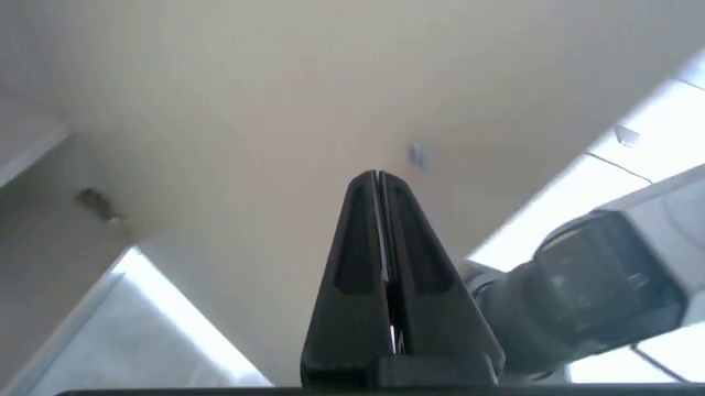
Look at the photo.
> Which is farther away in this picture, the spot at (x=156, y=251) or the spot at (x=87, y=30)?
the spot at (x=156, y=251)
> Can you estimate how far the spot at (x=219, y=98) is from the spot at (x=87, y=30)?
4.6 inches
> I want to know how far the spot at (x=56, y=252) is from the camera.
21.9 inches
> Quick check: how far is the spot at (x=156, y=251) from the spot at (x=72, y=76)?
13.4 inches
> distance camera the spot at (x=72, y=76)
13.1 inches
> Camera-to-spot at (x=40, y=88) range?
14.1 inches
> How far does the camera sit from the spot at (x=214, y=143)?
14.5 inches
